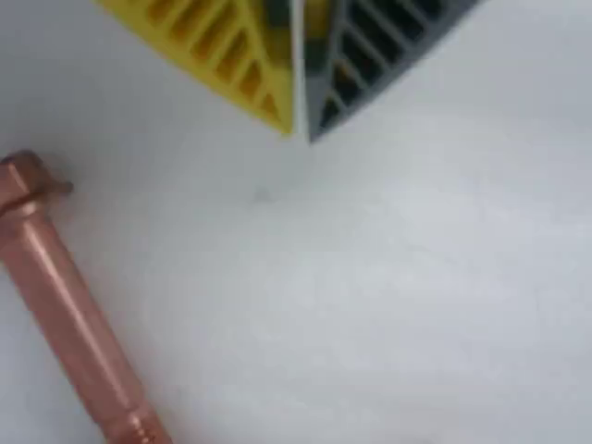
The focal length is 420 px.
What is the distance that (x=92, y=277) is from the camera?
0.173 m

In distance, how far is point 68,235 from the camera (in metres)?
0.176

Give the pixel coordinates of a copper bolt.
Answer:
(65, 306)
